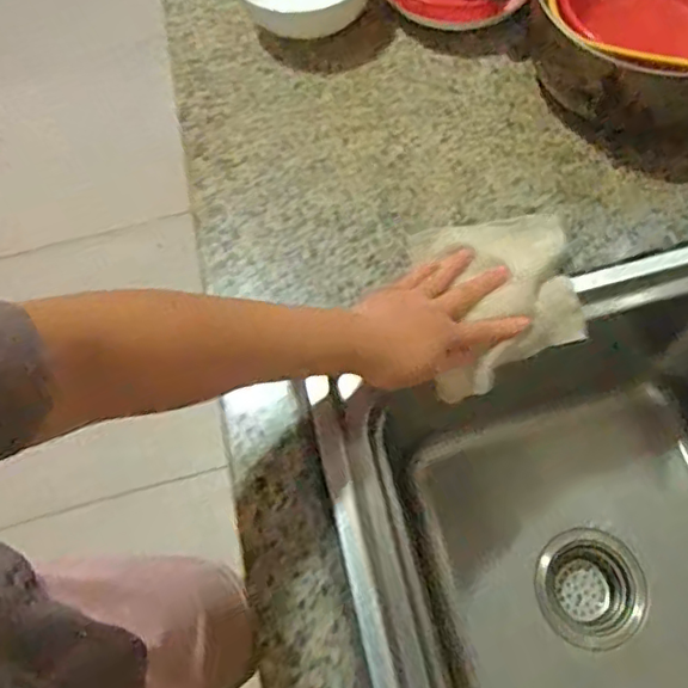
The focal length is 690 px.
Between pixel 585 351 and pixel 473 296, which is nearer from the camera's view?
pixel 473 296

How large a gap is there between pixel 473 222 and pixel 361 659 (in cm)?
37.2

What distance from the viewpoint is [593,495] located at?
0.76 meters

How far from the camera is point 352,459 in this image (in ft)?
1.83

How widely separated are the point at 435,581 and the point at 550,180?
1.420 ft

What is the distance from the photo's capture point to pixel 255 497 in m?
0.57

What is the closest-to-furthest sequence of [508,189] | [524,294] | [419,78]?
[524,294], [508,189], [419,78]

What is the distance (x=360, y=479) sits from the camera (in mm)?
554

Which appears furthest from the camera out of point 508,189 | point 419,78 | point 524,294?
point 419,78

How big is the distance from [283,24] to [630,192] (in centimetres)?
41.7

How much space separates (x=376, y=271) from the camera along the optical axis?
626mm

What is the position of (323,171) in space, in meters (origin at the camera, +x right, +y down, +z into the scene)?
(-0.019, -0.176, 0.681)

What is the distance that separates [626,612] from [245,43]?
0.73 metres

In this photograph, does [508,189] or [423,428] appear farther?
[423,428]

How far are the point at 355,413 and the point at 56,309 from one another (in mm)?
272

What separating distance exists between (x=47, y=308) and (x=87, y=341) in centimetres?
2.8

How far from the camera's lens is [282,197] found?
2.220 ft

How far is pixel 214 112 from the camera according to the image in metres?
0.74

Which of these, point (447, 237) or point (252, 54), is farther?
point (252, 54)

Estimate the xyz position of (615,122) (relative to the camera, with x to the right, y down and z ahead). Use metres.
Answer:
(0.264, -0.216, 0.626)

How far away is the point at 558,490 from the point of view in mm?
769

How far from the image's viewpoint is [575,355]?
2.427 ft

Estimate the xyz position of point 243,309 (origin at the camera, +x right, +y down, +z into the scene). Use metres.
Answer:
(-0.061, -0.024, 0.437)
